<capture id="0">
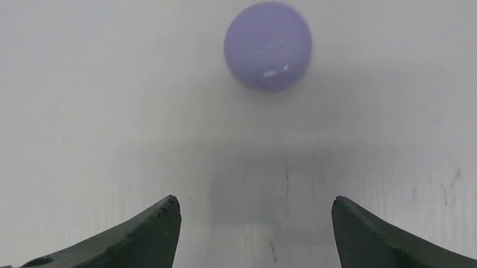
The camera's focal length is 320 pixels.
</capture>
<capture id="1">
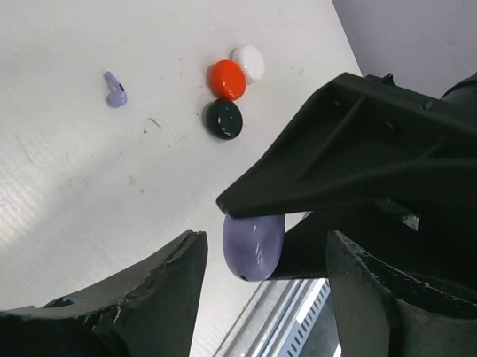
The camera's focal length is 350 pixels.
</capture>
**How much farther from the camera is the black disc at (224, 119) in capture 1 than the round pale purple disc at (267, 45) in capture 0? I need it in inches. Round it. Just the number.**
9

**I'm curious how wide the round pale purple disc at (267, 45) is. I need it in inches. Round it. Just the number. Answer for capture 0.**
2

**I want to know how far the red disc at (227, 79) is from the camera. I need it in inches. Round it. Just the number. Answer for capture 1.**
16

